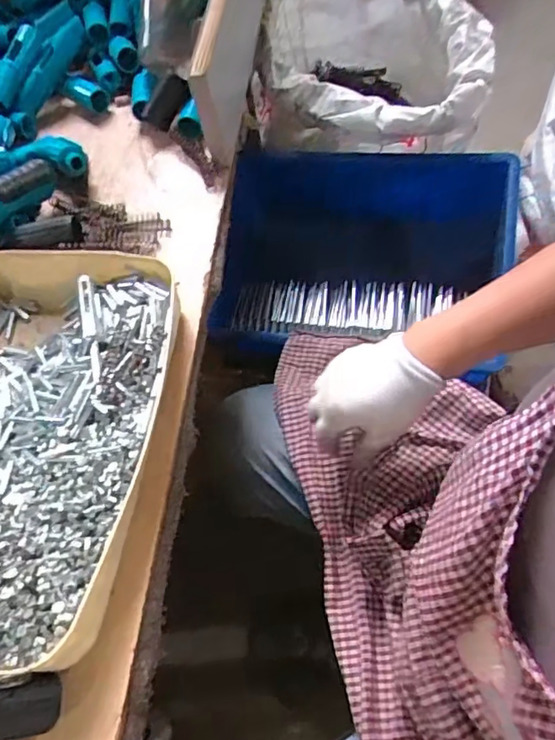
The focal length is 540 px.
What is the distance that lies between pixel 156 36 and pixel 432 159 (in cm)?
37.5

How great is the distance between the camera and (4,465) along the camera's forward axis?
0.415 metres

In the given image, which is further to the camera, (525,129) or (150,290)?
(525,129)

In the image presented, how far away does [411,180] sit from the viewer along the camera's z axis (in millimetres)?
743

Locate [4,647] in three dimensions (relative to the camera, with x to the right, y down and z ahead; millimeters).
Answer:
(-166, 169, 332)

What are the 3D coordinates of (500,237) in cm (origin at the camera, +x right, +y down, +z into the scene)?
(30.6, -18.2, 74.6)

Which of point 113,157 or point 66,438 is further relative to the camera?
point 113,157

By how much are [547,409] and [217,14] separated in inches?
21.24

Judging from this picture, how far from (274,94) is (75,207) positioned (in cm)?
32.1

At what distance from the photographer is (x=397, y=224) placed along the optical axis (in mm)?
781

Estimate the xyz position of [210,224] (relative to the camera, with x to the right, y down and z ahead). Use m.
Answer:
(-0.069, -0.151, 0.563)

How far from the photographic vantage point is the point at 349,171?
29.38 inches

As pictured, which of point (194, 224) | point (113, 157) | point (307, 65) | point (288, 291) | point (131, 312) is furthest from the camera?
point (307, 65)

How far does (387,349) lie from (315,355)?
0.211 meters

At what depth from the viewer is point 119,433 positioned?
404mm

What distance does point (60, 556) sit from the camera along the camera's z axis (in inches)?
14.22

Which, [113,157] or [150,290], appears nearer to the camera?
[150,290]

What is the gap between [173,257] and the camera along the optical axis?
546 millimetres

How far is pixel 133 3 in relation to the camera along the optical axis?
2.302 feet

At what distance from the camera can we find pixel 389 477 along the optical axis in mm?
520

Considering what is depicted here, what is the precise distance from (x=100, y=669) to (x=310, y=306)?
1.868 feet

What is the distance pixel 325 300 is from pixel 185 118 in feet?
1.071

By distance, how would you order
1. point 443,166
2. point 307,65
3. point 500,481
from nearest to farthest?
point 500,481 < point 443,166 < point 307,65
